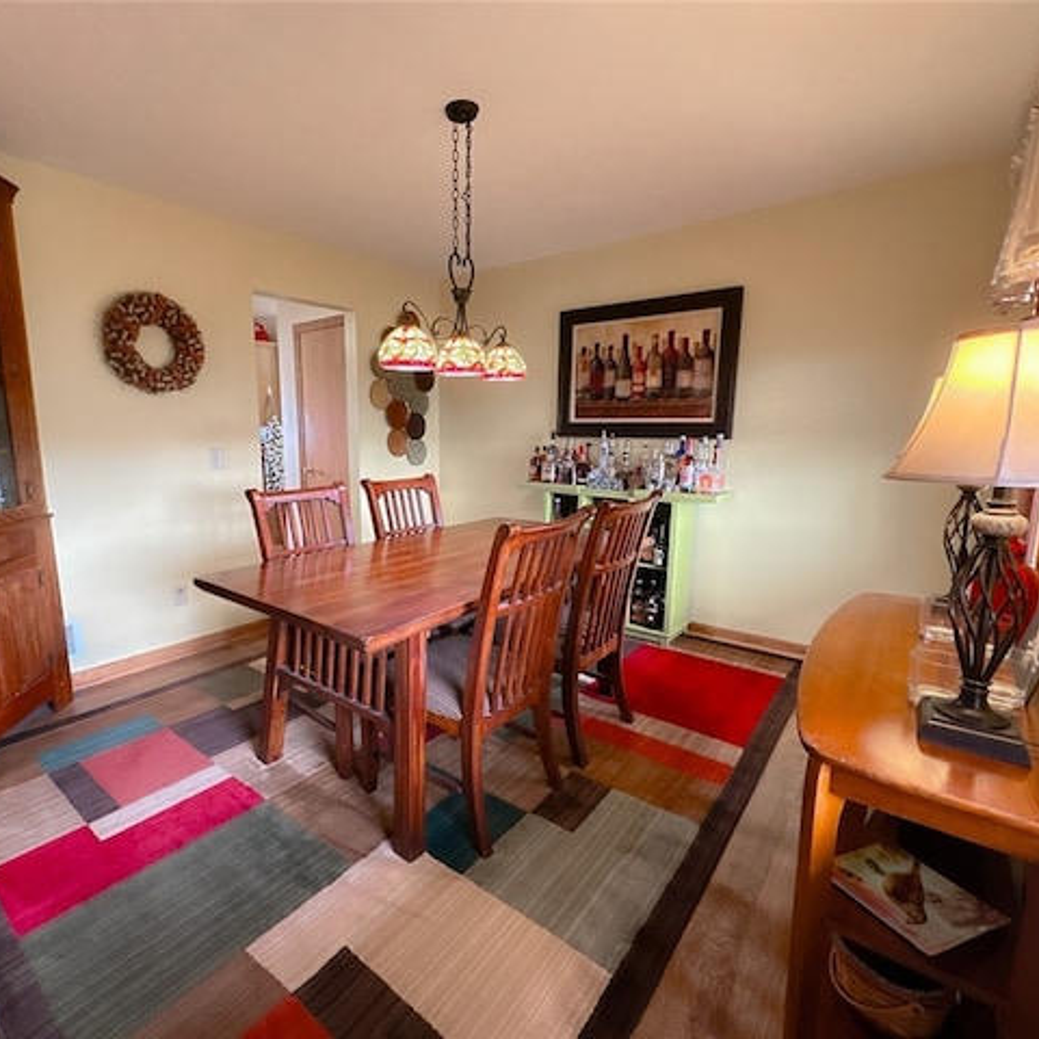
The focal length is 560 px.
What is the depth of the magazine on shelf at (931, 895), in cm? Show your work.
Edge pixels: (840, 854), (973, 940)
Physical size ≈ 29.1 cm
Size in the image = √((973 - 840)² + (940 - 854)²) = 158 px
Depth = focal length × physical size / size in the image = 560 × 29.1 / 158 = 103.1 cm
